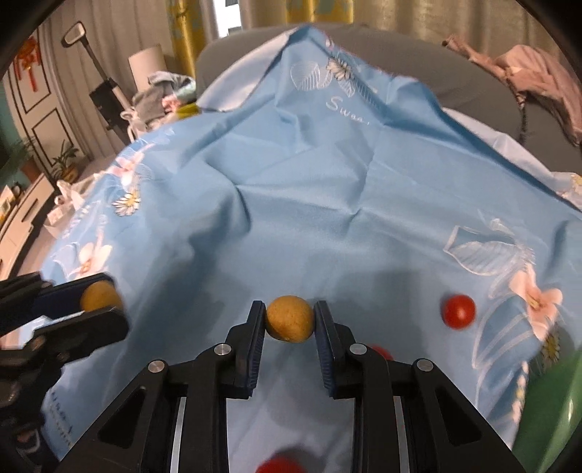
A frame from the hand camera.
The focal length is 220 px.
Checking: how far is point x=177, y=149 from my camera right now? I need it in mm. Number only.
285
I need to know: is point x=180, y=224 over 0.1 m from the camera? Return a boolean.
true
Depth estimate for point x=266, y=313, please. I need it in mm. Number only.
113
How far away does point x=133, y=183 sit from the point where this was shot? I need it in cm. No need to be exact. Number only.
26
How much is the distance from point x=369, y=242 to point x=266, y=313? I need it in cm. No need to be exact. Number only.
10
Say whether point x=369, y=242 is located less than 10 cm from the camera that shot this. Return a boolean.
false
